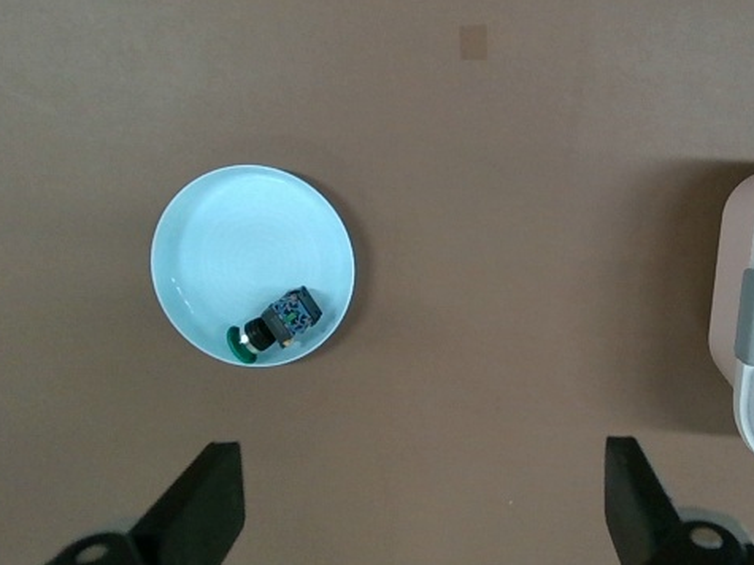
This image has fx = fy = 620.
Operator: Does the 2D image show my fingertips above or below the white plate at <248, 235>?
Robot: Below.
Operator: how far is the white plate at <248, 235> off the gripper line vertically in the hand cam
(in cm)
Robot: Up 1.2cm.
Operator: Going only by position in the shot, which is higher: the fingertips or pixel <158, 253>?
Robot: Pixel <158, 253>.
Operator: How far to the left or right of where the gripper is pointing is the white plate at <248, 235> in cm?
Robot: Left 19.0cm.
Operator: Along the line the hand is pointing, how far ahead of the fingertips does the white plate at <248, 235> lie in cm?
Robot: Roughly 40.0cm.
